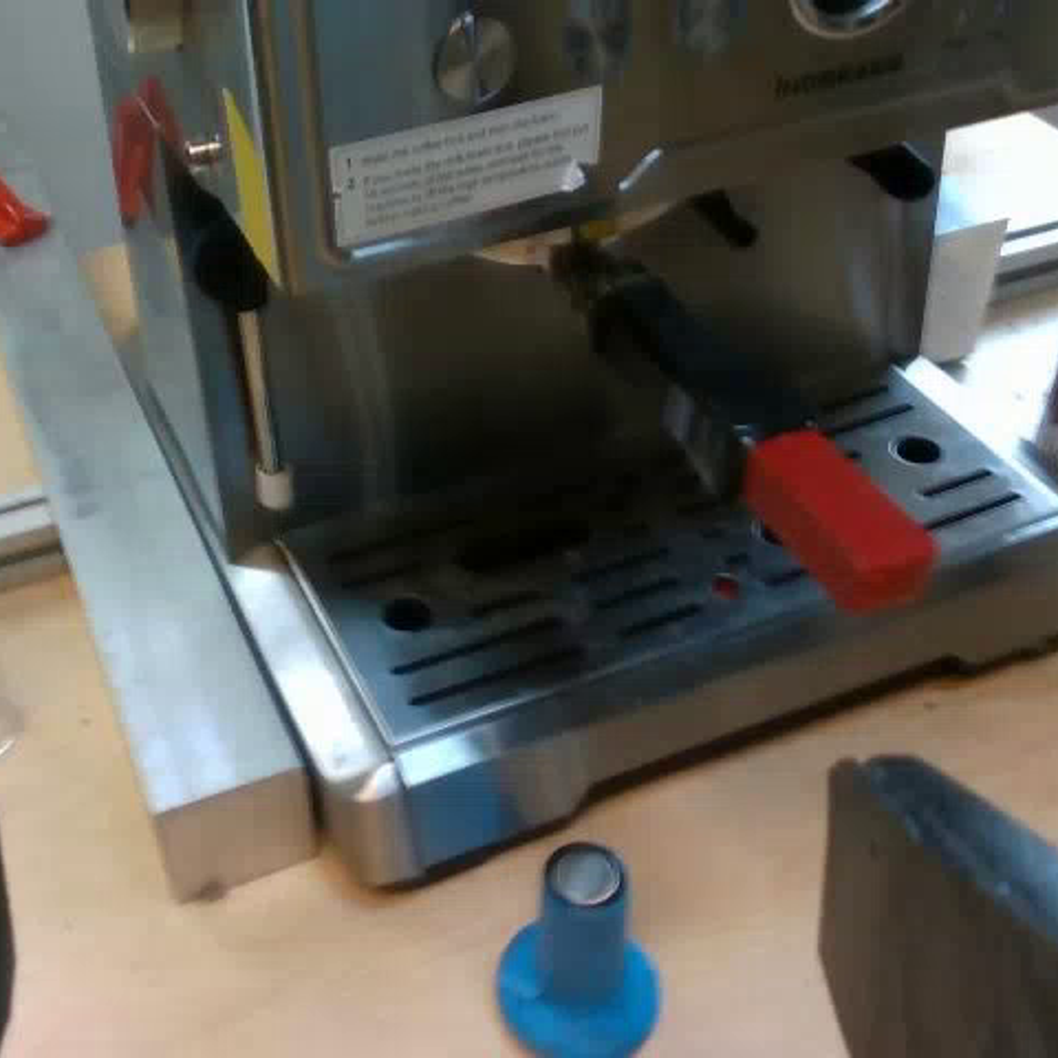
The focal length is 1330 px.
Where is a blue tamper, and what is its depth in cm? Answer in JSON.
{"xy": [580, 997], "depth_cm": 40.3}
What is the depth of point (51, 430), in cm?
58.2
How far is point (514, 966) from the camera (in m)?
0.42
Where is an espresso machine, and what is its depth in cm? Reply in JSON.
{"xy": [532, 298], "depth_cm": 48.3}
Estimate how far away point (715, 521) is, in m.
0.51
